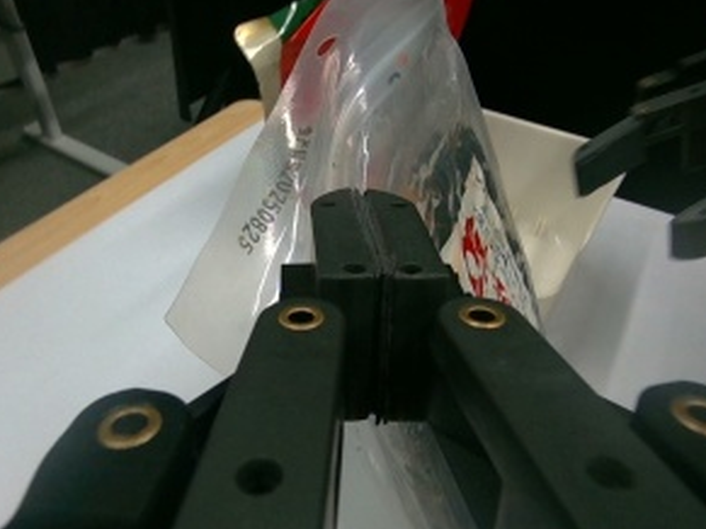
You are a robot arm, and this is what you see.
Operator: Report the depth value at the point at (20,190). I need it in m. Roughly is fine. Just the number.
Robot: 1.56
Operator: What is the distance between the point at (207,81) and the point at (369,168), measured point to point? I need it in m. Roughly is fine. Just the number.
Robot: 1.52
Operator: What's the range from the camera to the point at (425,81)? I need it in m. Roughly is fine. Just the number.
Robot: 0.16
Operator: Which is the closer of the two, the point at (275,78) or the point at (299,389)?
Robot: point at (299,389)
Operator: how far away is the point at (207,81) from the camera in this shot
I need it in m. Roughly is fine. Just the number.
Robot: 1.51
